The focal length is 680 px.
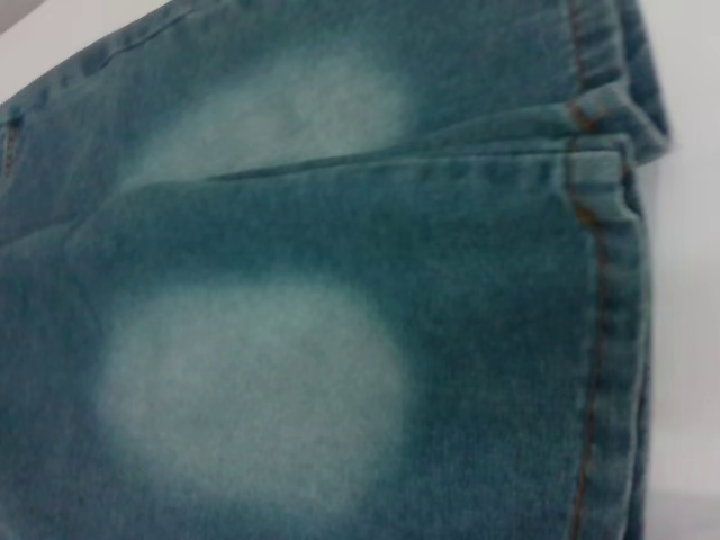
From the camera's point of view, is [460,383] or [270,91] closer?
[460,383]

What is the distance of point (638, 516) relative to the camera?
202 mm

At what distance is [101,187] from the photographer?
0.388m

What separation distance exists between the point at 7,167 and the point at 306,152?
255mm

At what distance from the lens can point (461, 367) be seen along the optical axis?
0.790 feet

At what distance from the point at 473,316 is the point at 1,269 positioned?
0.279m

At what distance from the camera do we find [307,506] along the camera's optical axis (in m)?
0.262

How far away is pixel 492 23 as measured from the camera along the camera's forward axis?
0.269m

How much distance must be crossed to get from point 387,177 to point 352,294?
4.9cm

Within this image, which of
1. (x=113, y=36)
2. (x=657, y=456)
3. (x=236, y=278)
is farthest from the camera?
(x=113, y=36)

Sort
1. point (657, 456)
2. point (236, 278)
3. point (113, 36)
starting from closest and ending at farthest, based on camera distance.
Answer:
point (657, 456) → point (236, 278) → point (113, 36)

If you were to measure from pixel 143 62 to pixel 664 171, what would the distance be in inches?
11.78

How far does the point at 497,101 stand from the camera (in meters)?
0.257

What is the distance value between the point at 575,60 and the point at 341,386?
0.149 metres

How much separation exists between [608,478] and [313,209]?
14.3 centimetres

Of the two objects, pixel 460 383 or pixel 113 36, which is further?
pixel 113 36

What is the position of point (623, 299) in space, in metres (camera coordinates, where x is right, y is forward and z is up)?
(0.081, 0.217, -0.009)

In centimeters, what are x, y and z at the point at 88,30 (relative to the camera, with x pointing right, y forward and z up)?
(-18.3, 45.0, 15.8)

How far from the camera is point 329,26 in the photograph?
32.0 centimetres

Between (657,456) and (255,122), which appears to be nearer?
(657,456)

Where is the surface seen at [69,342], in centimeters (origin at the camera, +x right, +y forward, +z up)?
(-15.8, 36.3, -3.7)

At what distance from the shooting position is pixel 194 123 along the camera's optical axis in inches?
14.12

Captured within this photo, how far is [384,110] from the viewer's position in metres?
0.290
